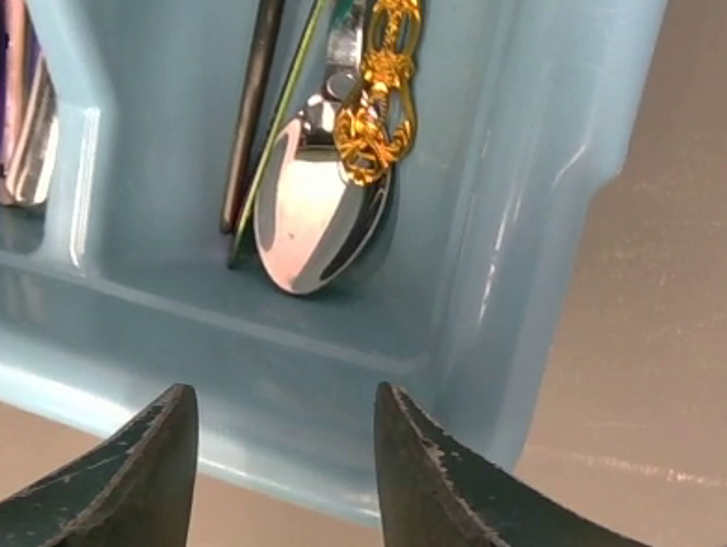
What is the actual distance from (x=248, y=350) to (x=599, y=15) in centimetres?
11.4

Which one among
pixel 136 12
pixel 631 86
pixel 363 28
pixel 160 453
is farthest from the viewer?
pixel 363 28

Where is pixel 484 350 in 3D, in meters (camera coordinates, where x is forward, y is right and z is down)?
(0.159, 0.026, 0.017)

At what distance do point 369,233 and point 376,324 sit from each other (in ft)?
0.092

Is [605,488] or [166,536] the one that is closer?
[166,536]

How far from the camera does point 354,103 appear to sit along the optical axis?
22.2cm

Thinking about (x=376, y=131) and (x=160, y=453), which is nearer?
(x=160, y=453)

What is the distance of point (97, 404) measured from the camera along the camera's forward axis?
0.558ft

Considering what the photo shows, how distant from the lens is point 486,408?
157 mm

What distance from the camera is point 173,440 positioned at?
0.114 meters

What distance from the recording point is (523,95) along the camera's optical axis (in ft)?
0.492

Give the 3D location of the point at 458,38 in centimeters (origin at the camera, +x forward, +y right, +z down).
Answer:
(22.0, 2.8, -6.9)

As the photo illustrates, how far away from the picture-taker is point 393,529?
11.8 centimetres

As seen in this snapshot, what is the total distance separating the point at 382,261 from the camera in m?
0.233

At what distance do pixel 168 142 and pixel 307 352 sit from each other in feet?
0.259

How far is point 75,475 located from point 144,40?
5.80 inches

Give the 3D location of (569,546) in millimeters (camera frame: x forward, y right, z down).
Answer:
(72, 20, 27)

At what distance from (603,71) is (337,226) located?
0.329 feet

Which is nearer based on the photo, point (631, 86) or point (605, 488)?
point (631, 86)

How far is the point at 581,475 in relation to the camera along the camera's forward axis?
236 mm

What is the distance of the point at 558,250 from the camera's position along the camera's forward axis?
0.492ft

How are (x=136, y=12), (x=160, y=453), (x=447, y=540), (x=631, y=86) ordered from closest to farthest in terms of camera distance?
1. (x=447, y=540)
2. (x=160, y=453)
3. (x=631, y=86)
4. (x=136, y=12)

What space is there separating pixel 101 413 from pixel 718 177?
0.179 metres
